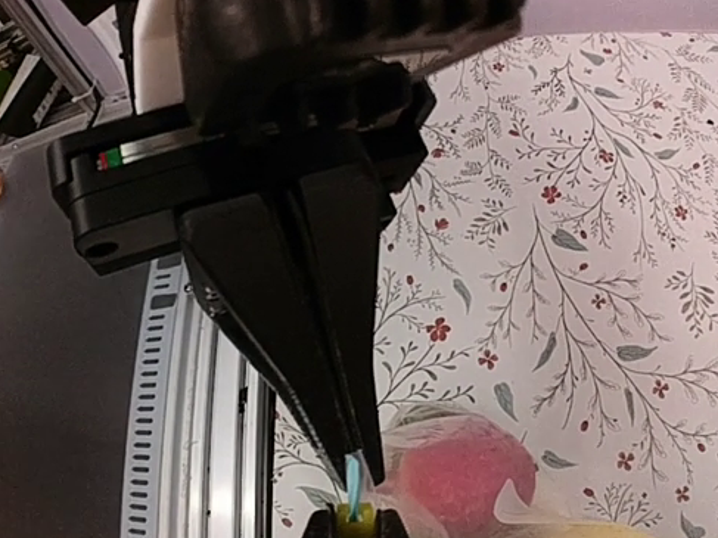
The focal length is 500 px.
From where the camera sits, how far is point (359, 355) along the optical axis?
0.380 feet

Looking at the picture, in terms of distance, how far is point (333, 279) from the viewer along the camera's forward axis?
0.370 ft

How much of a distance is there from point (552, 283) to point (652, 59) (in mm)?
329

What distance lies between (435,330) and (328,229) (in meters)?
0.294

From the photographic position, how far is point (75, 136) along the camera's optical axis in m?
0.101

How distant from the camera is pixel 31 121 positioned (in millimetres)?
655

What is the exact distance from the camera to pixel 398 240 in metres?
0.438

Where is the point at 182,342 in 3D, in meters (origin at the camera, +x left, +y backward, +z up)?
(0.160, -0.433, -0.067)

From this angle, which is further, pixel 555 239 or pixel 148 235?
pixel 555 239

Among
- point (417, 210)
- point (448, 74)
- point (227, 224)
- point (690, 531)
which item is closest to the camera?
point (227, 224)

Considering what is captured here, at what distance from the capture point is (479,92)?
19.82 inches

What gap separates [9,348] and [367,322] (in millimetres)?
544

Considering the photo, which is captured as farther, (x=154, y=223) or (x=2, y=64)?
(x=2, y=64)

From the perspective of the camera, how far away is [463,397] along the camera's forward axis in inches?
14.30

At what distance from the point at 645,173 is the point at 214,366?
1.416 ft

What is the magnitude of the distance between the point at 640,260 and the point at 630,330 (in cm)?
6.6

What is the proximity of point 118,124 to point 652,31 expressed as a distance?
2.094 feet

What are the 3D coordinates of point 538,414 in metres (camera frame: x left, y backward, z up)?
(-0.133, -0.345, -0.107)

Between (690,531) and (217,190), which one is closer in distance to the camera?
(217,190)

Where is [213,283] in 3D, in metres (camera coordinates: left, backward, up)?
(0.031, -0.104, -0.003)

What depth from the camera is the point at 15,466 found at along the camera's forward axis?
0.405 meters

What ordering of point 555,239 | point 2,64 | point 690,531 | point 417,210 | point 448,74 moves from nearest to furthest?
point 690,531 < point 555,239 < point 417,210 < point 448,74 < point 2,64

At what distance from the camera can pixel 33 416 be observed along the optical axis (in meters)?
0.429
